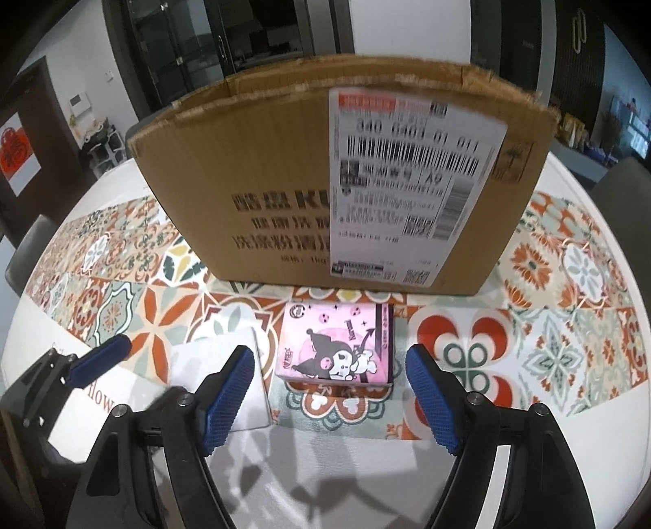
If I poke the left side of the patterned tile-print runner at pixel <145, 280>, as seen in the image, does it move closer to the small pink packet at pixel <342, 344>? Format: JSON
Answer: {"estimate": "yes"}
Counting items across the picture from one side, which side, left or right, should you count from for the patterned tile-print runner at pixel <145, 280> to be counted after the small pink packet at pixel <342, 344>? Format: JSON
Answer: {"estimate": "right"}
A time-of-flight sensor at the camera times light round trips. Which gives the shorter round trip: the small pink packet at pixel <342, 344> or the patterned tile-print runner at pixel <145, 280>? Format: JSON
Answer: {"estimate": "the small pink packet"}
If the picture were mirrored top-to-bottom, would the printed label at pixel <412, 162> then sit nearer the top edge than the small pink packet at pixel <342, 344>? Format: JSON
Answer: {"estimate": "no"}
